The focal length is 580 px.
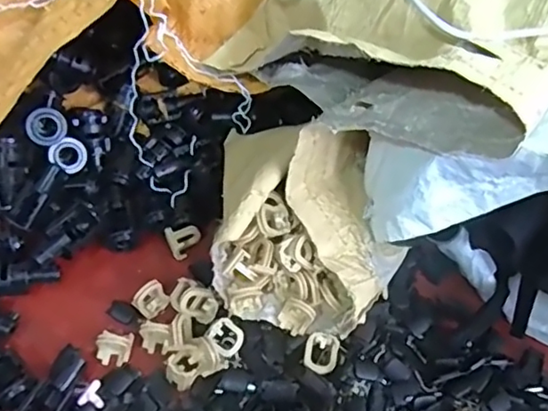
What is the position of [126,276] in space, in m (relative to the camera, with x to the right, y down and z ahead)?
(-0.110, 0.053, 0.434)

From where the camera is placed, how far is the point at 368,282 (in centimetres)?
38.3

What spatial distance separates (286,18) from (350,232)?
0.513ft

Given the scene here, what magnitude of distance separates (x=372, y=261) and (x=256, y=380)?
11.1 cm

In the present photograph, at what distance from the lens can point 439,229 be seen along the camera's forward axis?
14.11 inches

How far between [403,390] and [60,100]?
0.35 meters

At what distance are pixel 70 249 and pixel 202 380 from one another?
0.13m

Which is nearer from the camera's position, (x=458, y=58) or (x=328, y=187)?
(x=458, y=58)

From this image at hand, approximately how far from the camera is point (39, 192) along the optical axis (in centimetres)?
43.3

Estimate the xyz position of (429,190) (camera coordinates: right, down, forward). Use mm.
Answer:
(94, -9, 345)

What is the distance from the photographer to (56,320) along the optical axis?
0.42 m

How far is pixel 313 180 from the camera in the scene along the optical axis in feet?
1.33

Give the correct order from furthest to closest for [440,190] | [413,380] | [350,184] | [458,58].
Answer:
[350,184] → [413,380] → [440,190] → [458,58]

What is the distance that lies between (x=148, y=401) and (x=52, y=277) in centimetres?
11.7

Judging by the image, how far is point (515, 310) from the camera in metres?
0.40

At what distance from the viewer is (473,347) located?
1.281 ft

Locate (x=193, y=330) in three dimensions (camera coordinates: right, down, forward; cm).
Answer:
(-5.6, 8.8, 40.7)

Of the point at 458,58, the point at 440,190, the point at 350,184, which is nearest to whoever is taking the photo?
the point at 458,58

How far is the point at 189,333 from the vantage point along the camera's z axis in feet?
1.31

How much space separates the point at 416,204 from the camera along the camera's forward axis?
35.3 centimetres

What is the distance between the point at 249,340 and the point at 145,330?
0.07 meters

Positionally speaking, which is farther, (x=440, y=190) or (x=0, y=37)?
(x=0, y=37)

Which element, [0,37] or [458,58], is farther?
[0,37]
